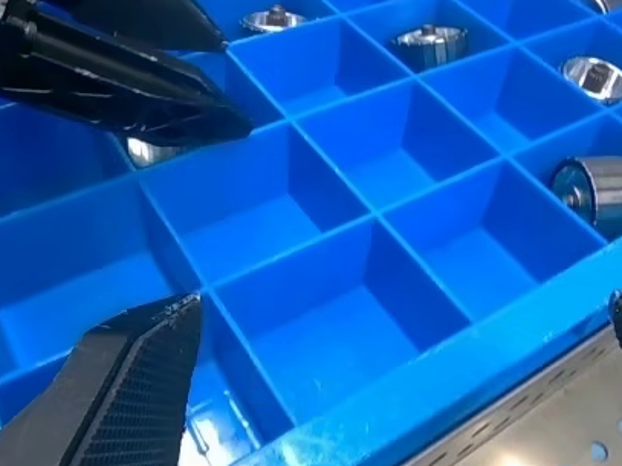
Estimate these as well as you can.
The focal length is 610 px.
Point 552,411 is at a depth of 18.9 centimeters.
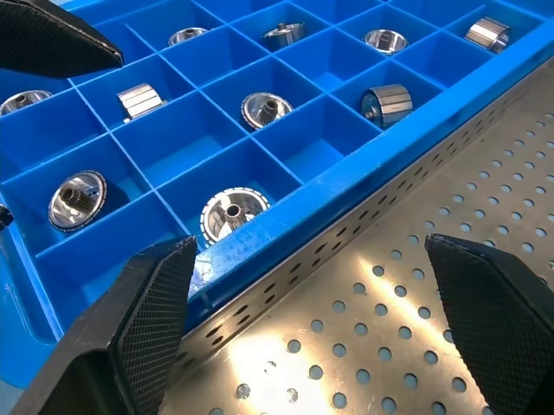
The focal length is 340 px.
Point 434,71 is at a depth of 25.7 centimeters.
